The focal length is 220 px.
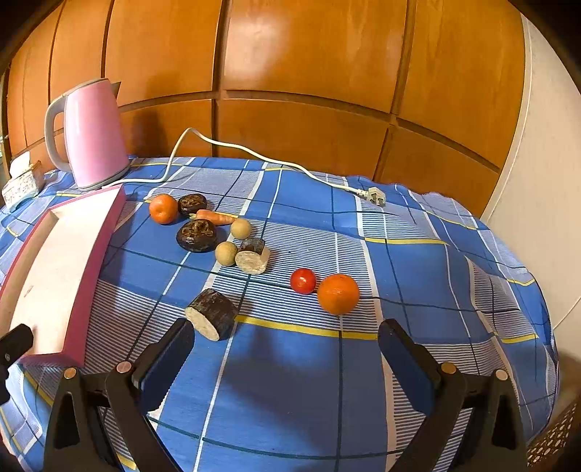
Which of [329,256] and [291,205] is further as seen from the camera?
[291,205]

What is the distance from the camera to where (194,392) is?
0.428ft

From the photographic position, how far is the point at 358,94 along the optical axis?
358 millimetres

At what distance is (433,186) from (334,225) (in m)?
0.362

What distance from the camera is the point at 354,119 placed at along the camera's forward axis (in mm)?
397

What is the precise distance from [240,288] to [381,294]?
15.2cm

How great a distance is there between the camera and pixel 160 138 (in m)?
0.450

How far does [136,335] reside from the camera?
0.154 m

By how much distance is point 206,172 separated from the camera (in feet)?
1.330

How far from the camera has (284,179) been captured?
15.35 inches

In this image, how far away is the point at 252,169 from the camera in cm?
42.0

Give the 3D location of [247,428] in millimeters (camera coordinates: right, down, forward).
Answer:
(-27, 120, 116)

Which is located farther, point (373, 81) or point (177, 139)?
point (177, 139)

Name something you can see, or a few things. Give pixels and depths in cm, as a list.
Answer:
- blue checked tablecloth [291, 381]: 15.0 cm
- dark wrinkled fruit [193, 205]: 28.2 cm
- small orange [163, 208]: 25.6 cm
- cut brown-skinned chunk [251, 255]: 21.6 cm
- carrot [215, 217]: 27.8 cm
- larger dark fruit [197, 236]: 23.5 cm

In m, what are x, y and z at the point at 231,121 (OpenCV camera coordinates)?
(-0.124, -0.295, 0.428)

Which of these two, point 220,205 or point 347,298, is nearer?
point 347,298

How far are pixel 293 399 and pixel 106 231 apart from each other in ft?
0.933

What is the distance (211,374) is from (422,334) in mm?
204
